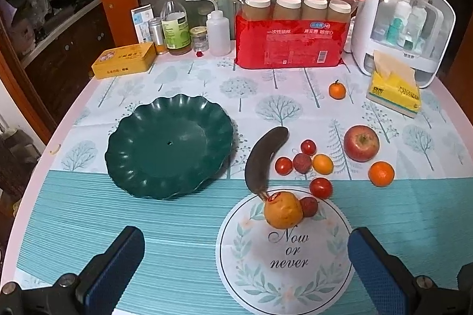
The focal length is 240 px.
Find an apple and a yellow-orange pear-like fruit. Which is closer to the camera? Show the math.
Apple: pixel (361, 142), depth ≈ 37.8 cm
Yellow-orange pear-like fruit: pixel (283, 209), depth ≈ 31.0 cm
Compare the depths: 31.0 < 37.8
Closer: yellow-orange pear-like fruit
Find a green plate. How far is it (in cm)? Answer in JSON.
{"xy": [150, 177], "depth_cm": 39.3}
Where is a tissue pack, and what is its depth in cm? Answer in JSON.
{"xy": [395, 89], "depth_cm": 46.5}
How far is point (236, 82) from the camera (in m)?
0.555
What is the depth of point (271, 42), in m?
0.514
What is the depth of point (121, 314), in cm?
26.2
